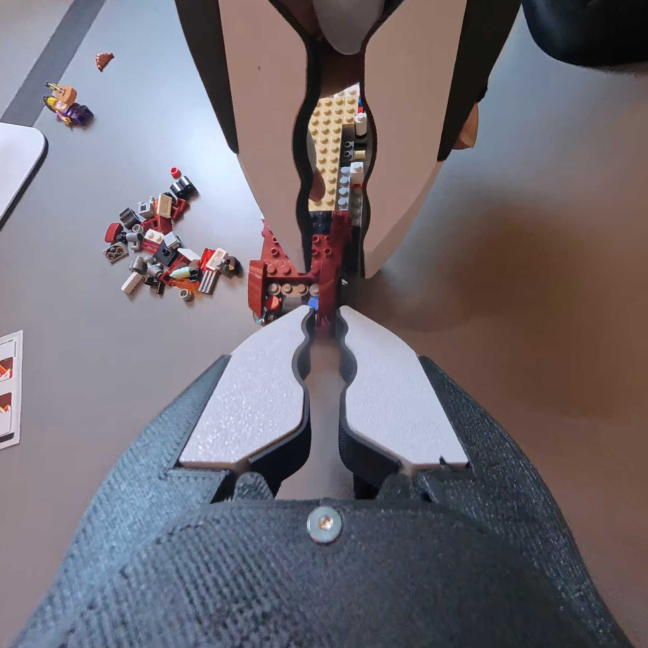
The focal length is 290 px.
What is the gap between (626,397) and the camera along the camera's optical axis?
142 millimetres

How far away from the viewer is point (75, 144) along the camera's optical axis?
0.875 ft

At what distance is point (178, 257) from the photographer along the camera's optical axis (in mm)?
212

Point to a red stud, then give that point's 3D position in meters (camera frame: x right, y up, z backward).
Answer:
[175, 171], at (-0.121, 0.124, -0.235)

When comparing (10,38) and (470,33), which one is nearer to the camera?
(470,33)

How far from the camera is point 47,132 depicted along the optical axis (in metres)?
0.278

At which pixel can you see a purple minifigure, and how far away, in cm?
(67,103), 26.1 cm

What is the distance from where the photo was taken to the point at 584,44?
7.55 inches

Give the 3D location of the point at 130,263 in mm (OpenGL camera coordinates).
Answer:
(-147, 46, -219)

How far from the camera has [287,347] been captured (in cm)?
9.8

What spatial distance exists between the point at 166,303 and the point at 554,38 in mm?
326

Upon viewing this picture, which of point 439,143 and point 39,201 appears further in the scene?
point 39,201

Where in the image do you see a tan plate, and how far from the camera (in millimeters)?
[328,155], 191 millimeters

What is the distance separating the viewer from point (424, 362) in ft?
0.304

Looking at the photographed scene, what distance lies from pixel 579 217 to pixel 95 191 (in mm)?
359

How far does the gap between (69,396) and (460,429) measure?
0.245m

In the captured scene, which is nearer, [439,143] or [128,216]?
[439,143]

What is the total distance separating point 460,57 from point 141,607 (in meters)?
0.141

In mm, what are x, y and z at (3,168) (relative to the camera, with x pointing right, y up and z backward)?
(-295, 143, -268)

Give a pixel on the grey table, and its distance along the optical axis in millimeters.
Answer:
[501,320], 163 millimeters

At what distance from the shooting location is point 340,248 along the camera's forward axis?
0.165 metres

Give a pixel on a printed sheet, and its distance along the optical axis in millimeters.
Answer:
[1,390], 206 millimeters
